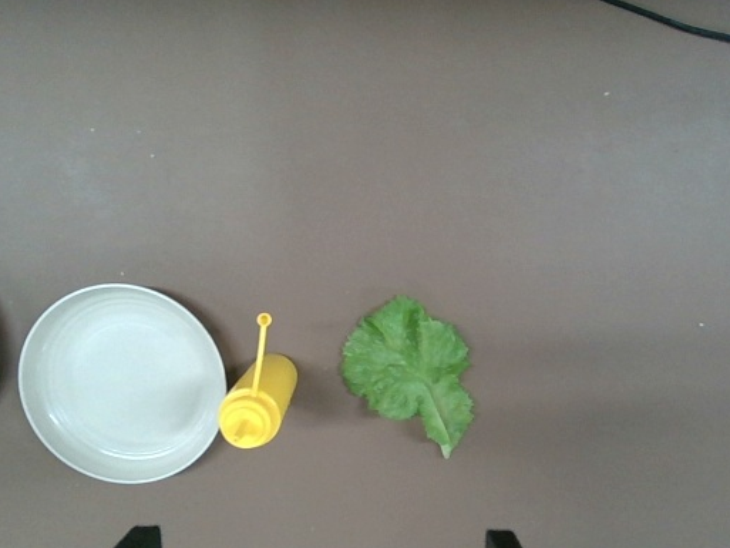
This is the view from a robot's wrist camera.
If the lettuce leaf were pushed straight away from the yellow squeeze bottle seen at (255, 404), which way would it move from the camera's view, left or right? right
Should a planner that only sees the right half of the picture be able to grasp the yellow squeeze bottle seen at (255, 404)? no
